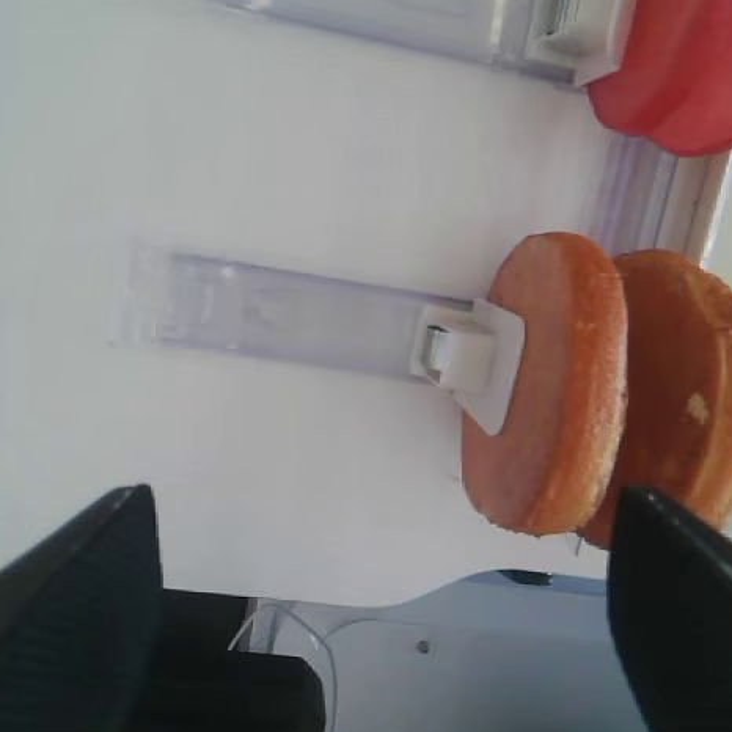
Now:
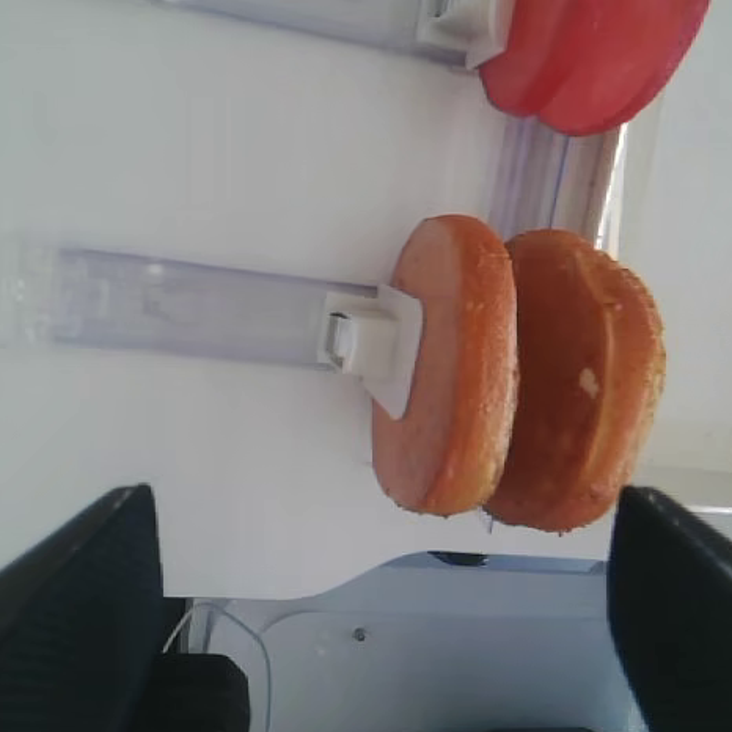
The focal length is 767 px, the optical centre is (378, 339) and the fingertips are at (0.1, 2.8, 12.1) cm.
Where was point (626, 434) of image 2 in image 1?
out of view
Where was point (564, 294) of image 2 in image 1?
[673, 317]
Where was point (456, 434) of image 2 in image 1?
[560, 454]
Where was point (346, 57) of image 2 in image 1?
[452, 73]
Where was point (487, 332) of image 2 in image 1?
[597, 352]
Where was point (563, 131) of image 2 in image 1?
[674, 151]
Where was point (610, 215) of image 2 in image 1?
[715, 237]
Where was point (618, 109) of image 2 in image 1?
out of view
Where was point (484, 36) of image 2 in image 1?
[597, 55]
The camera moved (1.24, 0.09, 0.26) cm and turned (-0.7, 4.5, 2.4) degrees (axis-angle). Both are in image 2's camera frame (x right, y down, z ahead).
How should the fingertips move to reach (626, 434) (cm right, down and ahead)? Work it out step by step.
Match in image 1: out of view, so can't triangulate
Depth ≈ 21.0 cm
Right of the camera = (x − centre x) × depth ÷ focal length = (626 − 378) × 21.0 ÷ 767 = 6.8 cm
Down from the camera = (y − centre y) × depth ÷ focal length = (434 − 339) × 21.0 ÷ 767 = 2.6 cm
Offset = (right, down, depth) − fingertips = (6.8, 2.6, 21.0) − (0.1, 2.8, 12.1) = (6.7, -0.2, 8.9) cm
If I closed now, would that point be between the fingertips? no
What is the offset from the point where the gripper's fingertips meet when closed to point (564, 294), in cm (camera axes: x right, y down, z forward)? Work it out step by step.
Match in image 1: (673, 317)
Lens distortion: small
Corrected for the turn = (673, 317) rotated by (0.7, -4.5, -2.4) degrees = (605, 298)
Disparity in x = 605 − 564 = 41 px
Pixels from centre = 605 − 378 = 227 px
Depth = (focal length × move right − pixels from centre × move ahead) ÷ disparity = (767 × 1.24 − 227 × 0.26) ÷ 41 = (951.08 − 59.02) ÷ 41 = 892.06 ÷ 41 = 21.8 cm
Right of the camera = (x − centre x) × depth ÷ focal length = (564 − 378) × 21.8 ÷ 767 = 5.3 cm
Down from the camera = (y − centre y) × depth ÷ focal length = (294 − 339) × 21.8 ÷ 767 = -1.3 cm
Offset = (right, down, depth) − fingertips = (5.3, -1.3, 21.8) − (0.1, 2.8, 12.1) = (5.2, -4.1, 9.7) cm
If I closed now, would that point be between the fingertips? no
